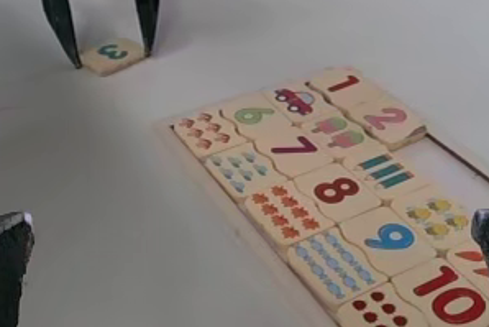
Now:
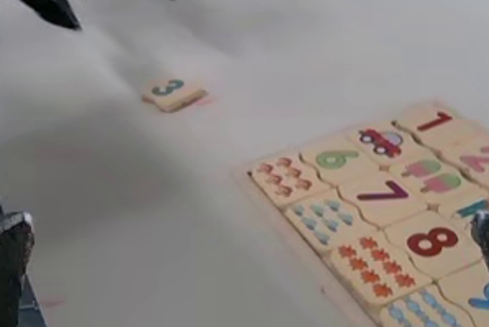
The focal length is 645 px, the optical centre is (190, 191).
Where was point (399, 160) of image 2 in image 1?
[310, 117]
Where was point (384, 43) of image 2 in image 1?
[301, 9]
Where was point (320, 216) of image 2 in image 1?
[237, 166]
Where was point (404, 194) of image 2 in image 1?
[313, 148]
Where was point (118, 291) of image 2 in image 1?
[46, 233]
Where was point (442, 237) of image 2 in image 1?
[344, 186]
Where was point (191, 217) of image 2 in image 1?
[116, 166]
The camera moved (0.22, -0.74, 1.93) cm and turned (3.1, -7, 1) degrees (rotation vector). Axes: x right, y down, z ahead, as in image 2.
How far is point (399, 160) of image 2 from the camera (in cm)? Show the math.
Match in image 1: (310, 117)
Lens distortion: small
Without the rotation = (310, 117) rotated by (-3.1, 7, -1) degrees = (392, 148)
Parallax in y = 148 - 160 = -12 px
Pixels from centre = 148 - 191 = -43 px
Depth = (focal length * move down - pixels from centre * move ahead) / parallax = (645 * (-0.74) - (-43) * 1.93) / (-12) = (-477.3 - (-82.99)) / (-12) = -394.31 / (-12) = 32.9 cm
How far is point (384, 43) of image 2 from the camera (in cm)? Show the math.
Match in image 1: (301, 9)
Lens distortion: small
Without the rotation = (301, 9) rotated by (-3.1, 7, -1) degrees = (379, 39)
Parallax in x = 379 - 384 = -5 px, too small to triangulate
Depth by eye ~ 42.3 cm
